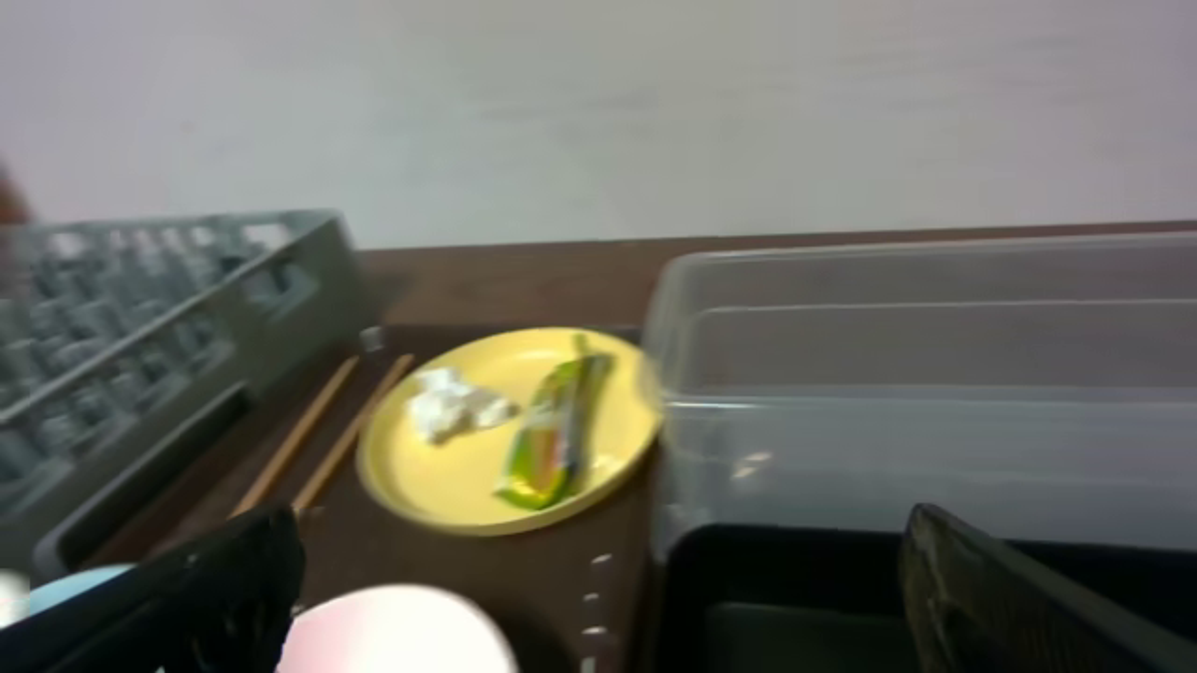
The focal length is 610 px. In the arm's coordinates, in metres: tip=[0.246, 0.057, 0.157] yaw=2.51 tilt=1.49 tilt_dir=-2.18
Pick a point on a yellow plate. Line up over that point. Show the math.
Yellow plate: at (425, 479)
Going straight down, the gripper lands: below the picture
Gap right in the picture ≈ -0.131 m
Gap up in the picture ≈ 0.201 m
Picture right, in the arm's axes = (cos(yaw), sin(yaw)) = (cos(2.51), sin(2.51)) = (-0.807, 0.590)
Picture up, in the arm's axes = (-sin(yaw), cos(yaw)) = (-0.590, -0.807)
Move = gap right · picture right + gap up · picture up = -0.131 · (-0.807, 0.590) + 0.201 · (-0.590, -0.807) = (-0.013, -0.239) m
Target = tip + move = (0.246, 0.057) + (-0.013, -0.239) = (0.233, -0.182) m
Distance to move = √((-0.013)² + (-0.239)²) = 0.239 m
Lined up already (within 0.02 m)? 0.239 ≥ 0.02, so no
